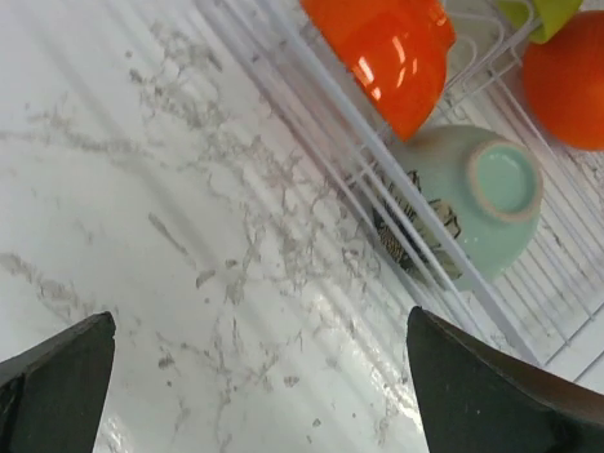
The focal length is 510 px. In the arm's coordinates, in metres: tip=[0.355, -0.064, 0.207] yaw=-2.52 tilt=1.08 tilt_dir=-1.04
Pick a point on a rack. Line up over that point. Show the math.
Rack: at (581, 303)
Spot straight below the gripper: (217, 345)
Offset right in the picture ≈ 0.290 m
Offset up in the picture ≈ 0.031 m
Picture right, in the arm's axes = (cos(yaw), sin(yaw)) = (cos(-2.52), sin(-2.52)) = (-0.813, -0.582)
Picture up, in the arm's axes = (-sin(yaw), cos(yaw)) = (0.582, -0.813)
Move = offset right × picture right + offset up × picture up = 0.290 × (-0.813, -0.582) + 0.031 × (0.582, -0.813) = (-0.218, -0.194) m
Goal = tip + move = (0.355, -0.064) + (-0.218, -0.194) = (0.137, -0.258) m
Length of the move = √((-0.218)² + (-0.194)²) = 0.292 m
Already lined up (within 0.02 m)? 0.292 ≥ 0.02, so no
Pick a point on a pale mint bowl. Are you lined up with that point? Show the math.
Pale mint bowl: at (478, 177)
Spot straight below the gripper: (217, 345)
Offset right in the picture ≈ 0.150 m
Offset up in the picture ≈ 0.096 m
Picture right, in the arm's axes = (cos(yaw), sin(yaw)) = (cos(-2.52), sin(-2.52)) = (-0.813, -0.582)
Picture up, in the arm's axes = (-sin(yaw), cos(yaw)) = (0.582, -0.813)
Move = offset right × picture right + offset up × picture up = 0.150 × (-0.813, -0.582) + 0.096 × (0.582, -0.813) = (-0.066, -0.165) m
Goal = tip + move = (0.355, -0.064) + (-0.066, -0.165) = (0.289, -0.229) m
Length of the move = √((-0.066)² + (-0.165)²) = 0.178 m
Lined up (within 0.02 m)? 0.178 ≥ 0.02, so no
